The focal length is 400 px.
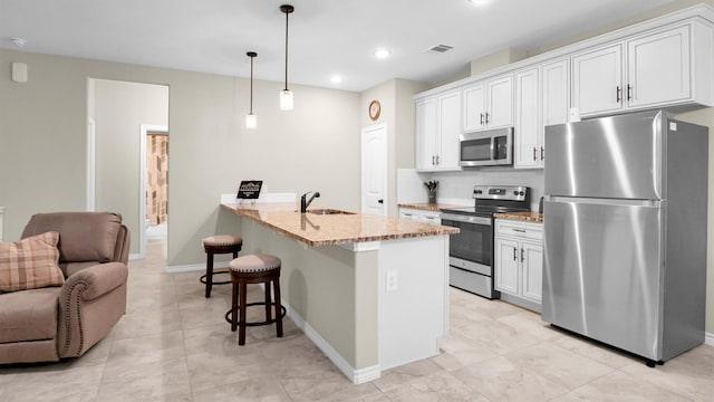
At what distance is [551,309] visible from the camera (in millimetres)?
3229

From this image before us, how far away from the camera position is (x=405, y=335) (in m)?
2.58

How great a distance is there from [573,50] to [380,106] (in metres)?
2.76

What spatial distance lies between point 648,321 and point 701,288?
2.25 feet

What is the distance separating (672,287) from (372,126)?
4201 mm

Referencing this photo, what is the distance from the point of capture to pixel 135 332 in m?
3.15

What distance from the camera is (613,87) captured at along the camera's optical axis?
10.6 ft

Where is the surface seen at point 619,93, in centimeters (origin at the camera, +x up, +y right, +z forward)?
(85, 208, 320)

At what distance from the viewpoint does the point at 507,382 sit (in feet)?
7.80

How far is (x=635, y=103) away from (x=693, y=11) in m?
0.66

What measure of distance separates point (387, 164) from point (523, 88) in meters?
2.12

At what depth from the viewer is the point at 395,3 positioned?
3285mm

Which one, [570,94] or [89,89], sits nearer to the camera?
[570,94]

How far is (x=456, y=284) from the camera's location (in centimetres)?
452

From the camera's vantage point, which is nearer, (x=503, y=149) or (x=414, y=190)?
(x=503, y=149)

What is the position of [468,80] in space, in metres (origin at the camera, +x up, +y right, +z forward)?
(1.38, 1.28, 4.66)

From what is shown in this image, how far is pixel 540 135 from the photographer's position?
3.88 metres

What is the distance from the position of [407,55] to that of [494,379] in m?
3.47

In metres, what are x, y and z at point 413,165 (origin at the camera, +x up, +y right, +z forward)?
(0.49, 0.79, 5.66)

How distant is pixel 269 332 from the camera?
3127 mm

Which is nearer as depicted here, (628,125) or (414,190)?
(628,125)

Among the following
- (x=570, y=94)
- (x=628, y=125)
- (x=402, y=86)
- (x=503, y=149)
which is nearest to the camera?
(x=628, y=125)

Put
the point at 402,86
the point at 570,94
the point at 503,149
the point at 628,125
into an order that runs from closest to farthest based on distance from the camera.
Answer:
the point at 628,125, the point at 570,94, the point at 503,149, the point at 402,86
